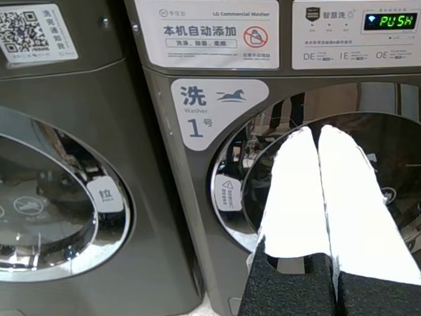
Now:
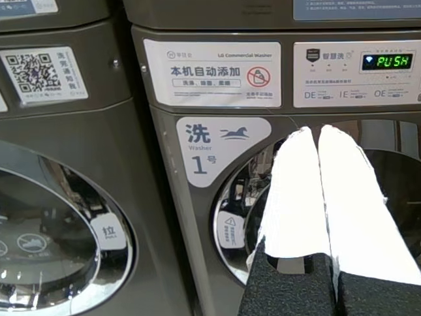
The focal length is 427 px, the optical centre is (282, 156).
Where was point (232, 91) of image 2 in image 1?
[227, 51]
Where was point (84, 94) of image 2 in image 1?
[74, 54]
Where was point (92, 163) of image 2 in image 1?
[85, 126]
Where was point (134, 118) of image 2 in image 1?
[127, 79]
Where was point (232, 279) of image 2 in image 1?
[230, 240]
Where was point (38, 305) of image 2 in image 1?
[39, 266]
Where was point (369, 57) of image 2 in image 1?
[371, 17]
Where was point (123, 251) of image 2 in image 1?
[121, 213]
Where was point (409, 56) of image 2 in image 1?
[413, 15]
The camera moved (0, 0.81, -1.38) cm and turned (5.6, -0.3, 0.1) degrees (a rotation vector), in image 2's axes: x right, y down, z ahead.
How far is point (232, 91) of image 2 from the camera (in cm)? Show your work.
Same point in image 1: (227, 51)
Lens distortion: small
Without the rotation = (227, 51) rotated by (-5.6, 0.3, -0.1) degrees = (230, 94)
Parallax in y = 94 - 91 = 3 px, too small to triangulate
Depth by eye: about 61.8 cm
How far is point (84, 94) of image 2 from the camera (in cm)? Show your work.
Same point in image 1: (74, 54)
Lens distortion: small
Without the rotation = (74, 54) rotated by (-5.6, 0.3, -0.1) degrees = (80, 98)
Parallax in x = 80 - 84 = -4 px, too small to triangulate
Depth by eye: about 64.0 cm
